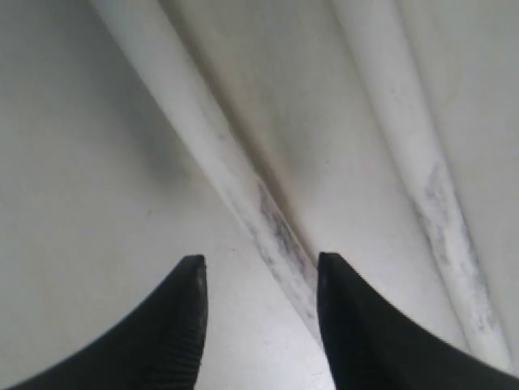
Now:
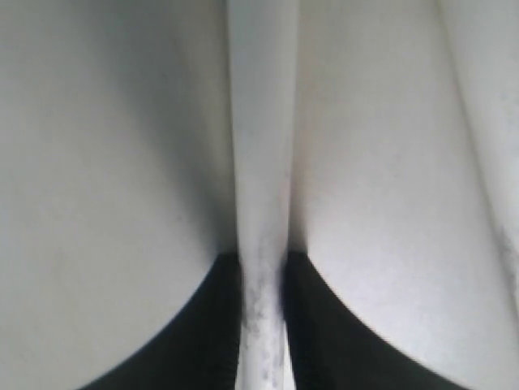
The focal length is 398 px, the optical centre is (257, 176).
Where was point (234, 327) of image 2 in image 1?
on the gripper
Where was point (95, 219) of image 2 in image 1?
[63, 216]
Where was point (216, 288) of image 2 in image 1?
on the gripper
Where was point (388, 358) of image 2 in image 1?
on the gripper
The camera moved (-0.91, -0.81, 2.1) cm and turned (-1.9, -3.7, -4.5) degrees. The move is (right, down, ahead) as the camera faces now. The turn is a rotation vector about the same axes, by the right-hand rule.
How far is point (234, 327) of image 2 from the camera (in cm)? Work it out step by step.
Match in image 1: it moves with the camera, so can't triangulate
Depth ≈ 9.6 cm
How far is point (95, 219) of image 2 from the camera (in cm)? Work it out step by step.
Match in image 1: (63, 216)
Lens distortion: small
With the camera's turn undone = (63, 216) rotated by (1.9, 3.7, 4.5) degrees = (92, 188)
Shift in y = 188 − 219 = -31 px
Pixels from centre = 188 − 176 = 12 px
Depth = (focal length × move down − pixels from centre × move ahead) ÷ shift = (398 × (-0.81) − 12 × 2.1) ÷ (-31) = (-322.38 − 25.2) ÷ (-31) = -347.58 ÷ (-31) = 11.2 cm
